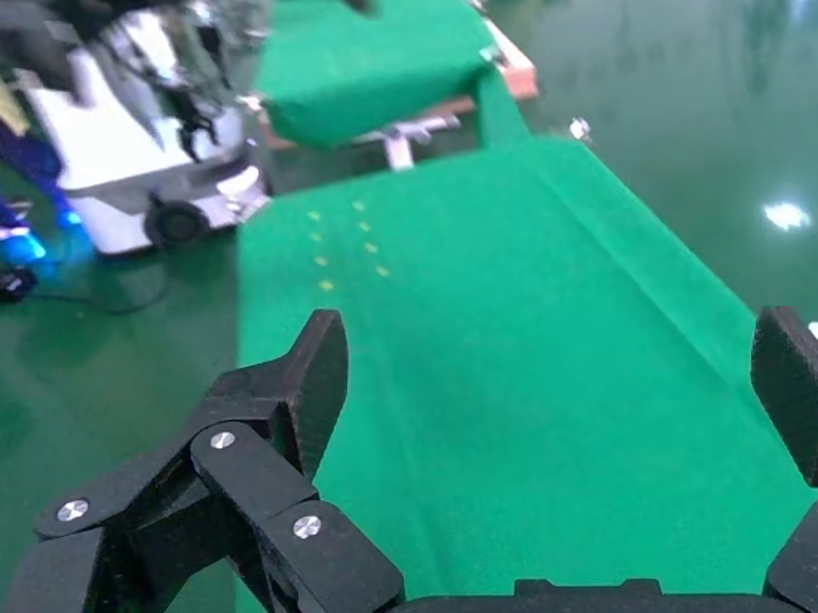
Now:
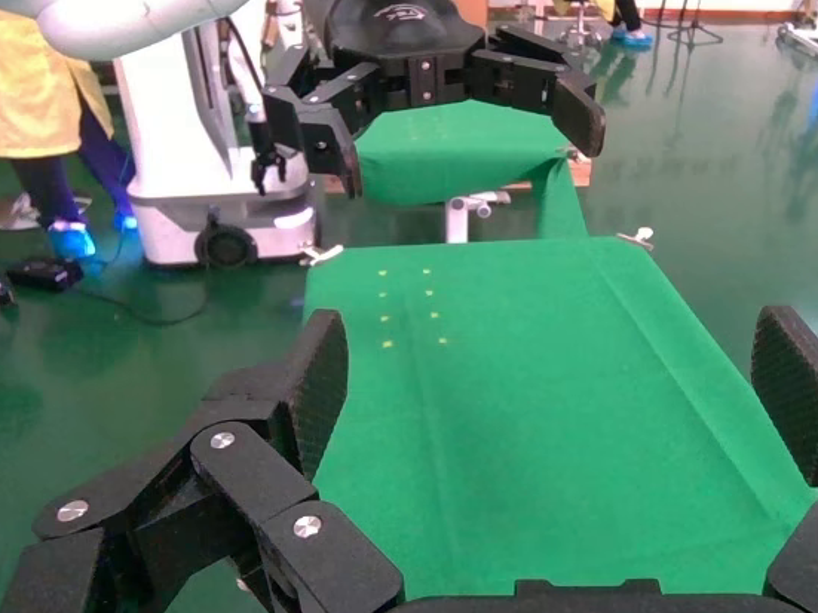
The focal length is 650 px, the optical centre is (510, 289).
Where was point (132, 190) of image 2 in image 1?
[64, 183]
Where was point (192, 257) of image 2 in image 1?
[144, 240]
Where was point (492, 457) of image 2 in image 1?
[445, 380]
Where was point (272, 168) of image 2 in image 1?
[200, 133]
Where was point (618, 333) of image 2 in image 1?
[564, 233]
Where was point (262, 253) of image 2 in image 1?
[214, 223]
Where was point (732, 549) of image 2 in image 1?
[695, 426]
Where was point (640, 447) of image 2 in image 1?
[595, 343]
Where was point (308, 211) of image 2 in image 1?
[251, 171]
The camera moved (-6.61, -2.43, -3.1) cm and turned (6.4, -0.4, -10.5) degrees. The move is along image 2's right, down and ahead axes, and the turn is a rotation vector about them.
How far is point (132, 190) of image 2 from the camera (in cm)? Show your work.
Match in image 1: (64, 183)
Lens distortion: small
Corrected for the turn = (64, 183) rotated by (-6.4, 0.4, 10.5) degrees = (98, 180)
Parallax in x = 98 - 132 = -34 px
Pixels from centre = 98 - 510 = -412 px
Depth = (focal length * move right - pixels from centre * move ahead) / parallax = (650 * (-6.61) - (-412) * (-3.1)) / (-34) = (-4296.5 - 1277.2) / (-34) = -5573.7 / (-34) = 163.9 cm
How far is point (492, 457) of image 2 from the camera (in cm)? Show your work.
Match in image 1: (445, 380)
Lens distortion: small
Corrected for the turn = (445, 380) rotated by (-6.4, 0.4, 10.5) degrees = (426, 442)
Parallax in x = 426 - 492 = -66 px
Pixels from centre = 426 - 510 = -84 px
Depth = (focal length * move right - pixels from centre * move ahead) / parallax = (650 * (-6.61) - (-84) * (-3.1)) / (-66) = (-4296.5 - 260.4) / (-66) = -4556.9 / (-66) = 69.0 cm
